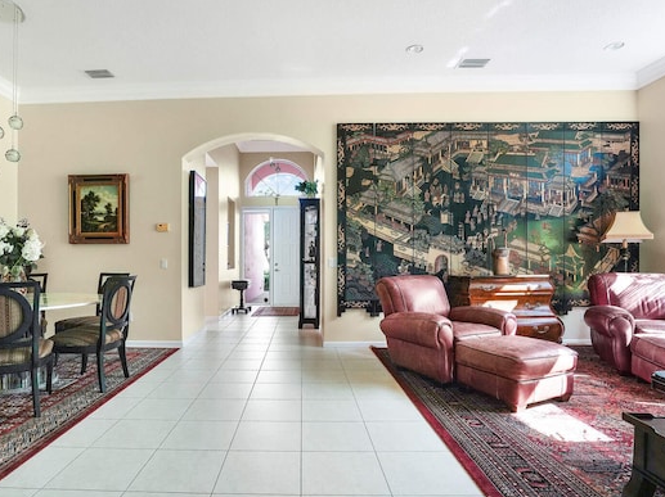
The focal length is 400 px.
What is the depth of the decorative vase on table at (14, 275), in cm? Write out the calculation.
Edge pixels: (0, 273), (29, 273)
Real span ≈ 27.3 cm
Span in the image = 29 − 0 = 29 px
Distance = focal length × real span ÷ span in the image = 400 × 27.3 ÷ 29 = 376.6 cm
